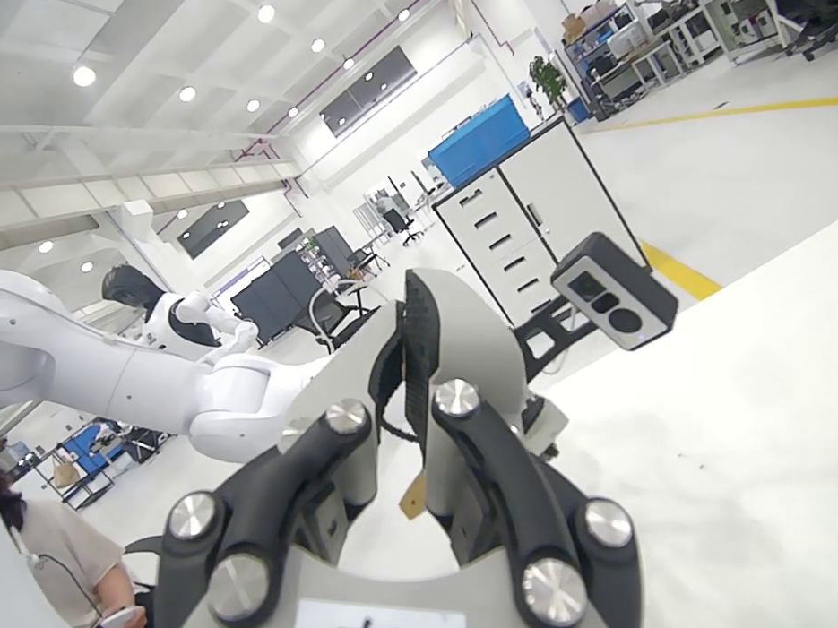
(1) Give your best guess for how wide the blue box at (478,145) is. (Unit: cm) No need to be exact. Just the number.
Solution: 23
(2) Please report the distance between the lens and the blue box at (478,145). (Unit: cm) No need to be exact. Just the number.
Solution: 186
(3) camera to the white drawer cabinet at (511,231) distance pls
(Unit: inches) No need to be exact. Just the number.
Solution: 84
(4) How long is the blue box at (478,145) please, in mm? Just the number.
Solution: 410
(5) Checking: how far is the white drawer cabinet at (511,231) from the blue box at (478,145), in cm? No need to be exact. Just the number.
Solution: 48
